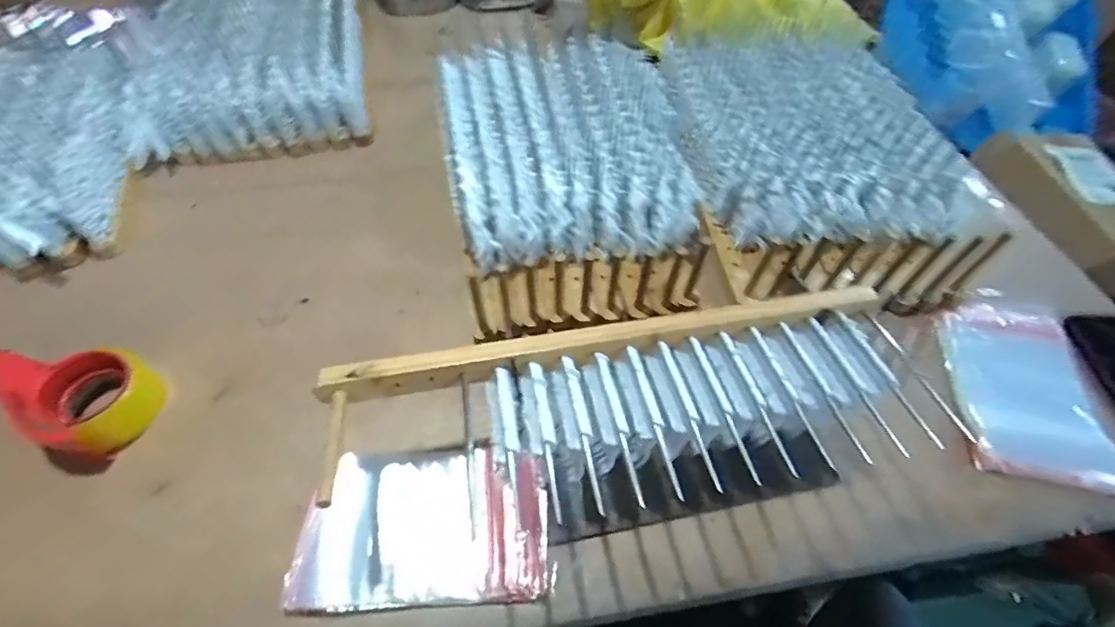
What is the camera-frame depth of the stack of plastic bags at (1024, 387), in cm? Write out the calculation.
Edge pixels: (941, 314), (1114, 495)
Real size across the line of sight ≈ 27.2 cm
Apparent size = √((1114 − 941)² + (495 − 314)²) = 250 px
Focal length ≈ 480 px
Distance from the camera = focal length × real size ÷ apparent size = 480 × 27.2 ÷ 250 = 52.2 cm
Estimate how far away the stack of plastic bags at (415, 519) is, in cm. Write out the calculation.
Edge pixels: (298, 539), (547, 526)
Real size across the line of sight ≈ 22.4 cm
Apparent size = √((547 − 298)² + (539 − 526)²) = 249 px
Distance from the camera = focal length × real size ÷ apparent size = 480 × 22.4 ÷ 249 = 43.2 cm
